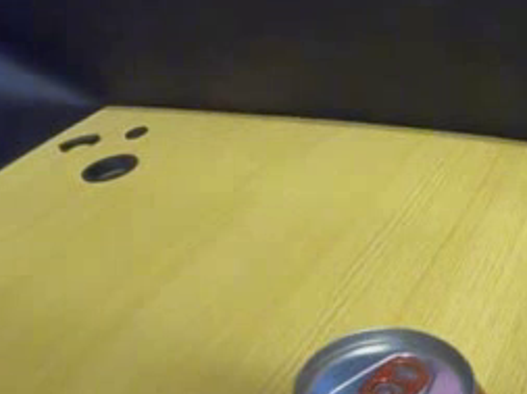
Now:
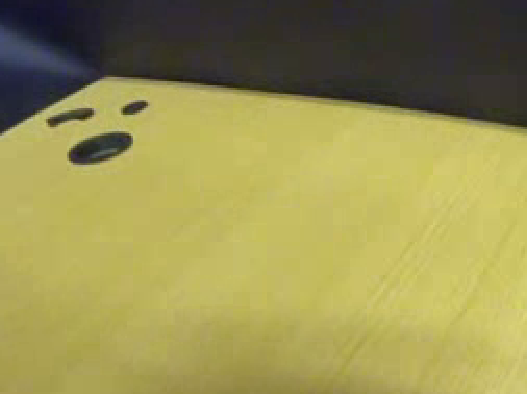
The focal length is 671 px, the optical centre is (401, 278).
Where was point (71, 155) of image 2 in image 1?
[83, 175]
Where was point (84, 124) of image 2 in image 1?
[92, 148]
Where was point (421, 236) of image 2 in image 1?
[385, 228]
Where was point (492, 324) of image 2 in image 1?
[442, 293]
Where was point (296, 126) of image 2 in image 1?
[278, 143]
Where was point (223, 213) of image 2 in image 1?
[219, 218]
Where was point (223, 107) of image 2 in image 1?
[214, 130]
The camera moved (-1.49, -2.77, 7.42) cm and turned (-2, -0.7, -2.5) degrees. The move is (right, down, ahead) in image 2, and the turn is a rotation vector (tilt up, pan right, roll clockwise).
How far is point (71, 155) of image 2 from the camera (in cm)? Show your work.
Match in image 1: (83, 175)
Lens distortion: too large to triangulate
Estimated depth ≈ 49.6 cm
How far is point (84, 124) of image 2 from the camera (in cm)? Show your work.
Match in image 1: (92, 148)
Lens distortion: too large to triangulate
Estimated depth ≈ 54.9 cm
